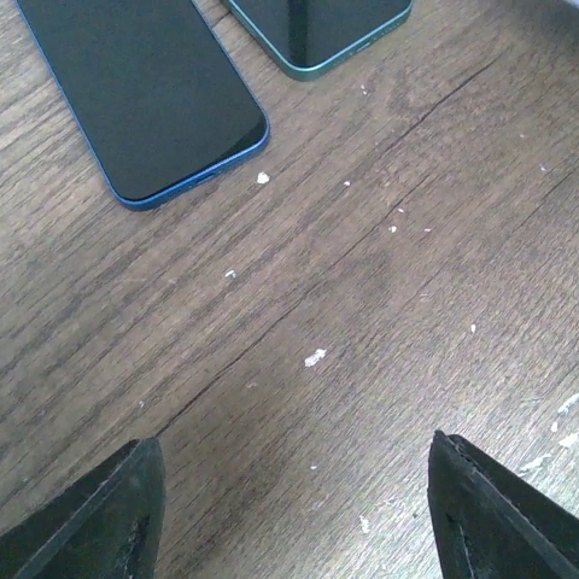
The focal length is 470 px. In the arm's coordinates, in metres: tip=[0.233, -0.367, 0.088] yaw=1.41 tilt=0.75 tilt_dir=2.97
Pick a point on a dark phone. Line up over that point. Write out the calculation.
Dark phone: pixel (165, 111)
Where the gripper would land: (295, 458)
Offset right in the image ≈ -0.054 m
Offset up in the image ≈ 0.139 m
Image right, in the arm's axes = (cos(yaw), sin(yaw)) = (cos(1.41), sin(1.41)) = (0.160, 0.987)
Image up, in the arm's axes = (-sin(yaw), cos(yaw)) = (-0.987, 0.160)
Move = offset right · image right + offset up · image up = -0.054 · (0.160, 0.987) + 0.139 · (-0.987, 0.160) = (-0.146, -0.031) m
Target = tip + move = (0.233, -0.367) + (-0.146, -0.031) = (0.087, -0.398) m
Length of the move = √((-0.146)² + (-0.031)²) = 0.149 m
Lined up already (within 0.02 m)? 0.149 ≥ 0.02, so no
